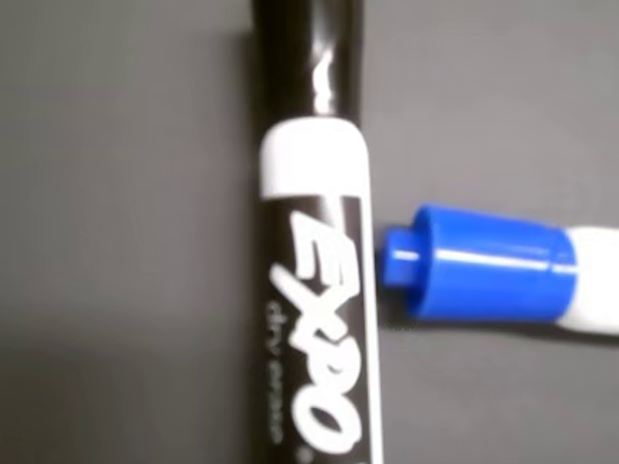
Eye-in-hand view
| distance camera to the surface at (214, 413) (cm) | 9 |
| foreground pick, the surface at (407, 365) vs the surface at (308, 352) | surface at (308, 352) |
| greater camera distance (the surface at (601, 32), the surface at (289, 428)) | surface at (601, 32) |
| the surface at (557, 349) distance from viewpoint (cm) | 10 |
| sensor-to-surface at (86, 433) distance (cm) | 9 |
